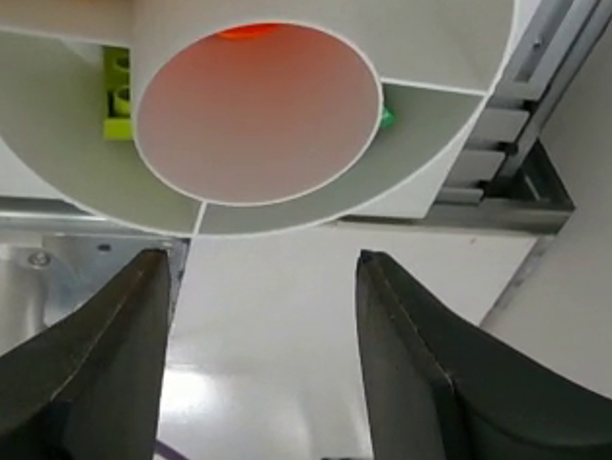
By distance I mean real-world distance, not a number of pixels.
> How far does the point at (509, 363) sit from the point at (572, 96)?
362mm
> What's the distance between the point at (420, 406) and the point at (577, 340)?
361mm
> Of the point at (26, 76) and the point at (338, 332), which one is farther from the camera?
the point at (338, 332)
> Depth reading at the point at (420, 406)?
89mm
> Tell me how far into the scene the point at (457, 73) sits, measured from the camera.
227mm
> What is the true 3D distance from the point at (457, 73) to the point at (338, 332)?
281mm
